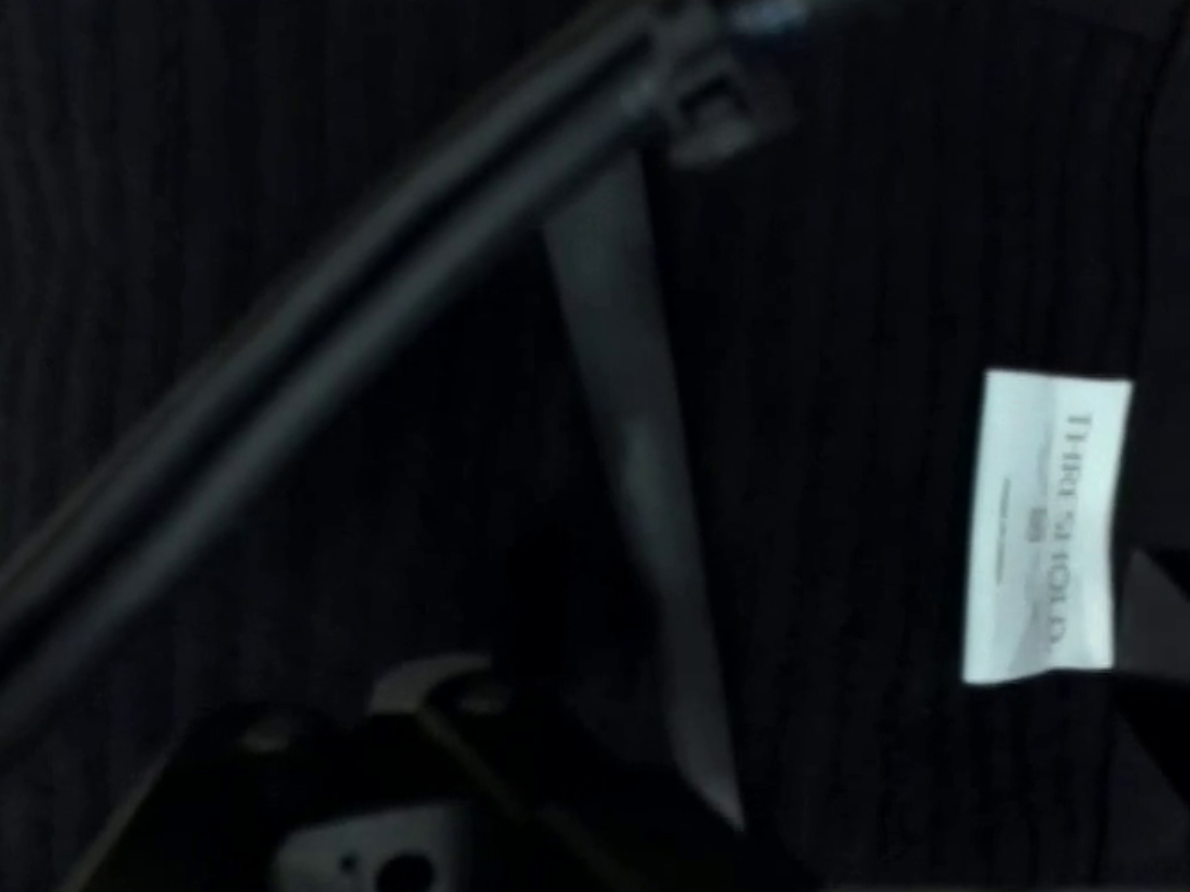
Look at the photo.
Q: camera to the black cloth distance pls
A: roughly 16.8 cm
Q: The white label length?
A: roughly 3.9 cm
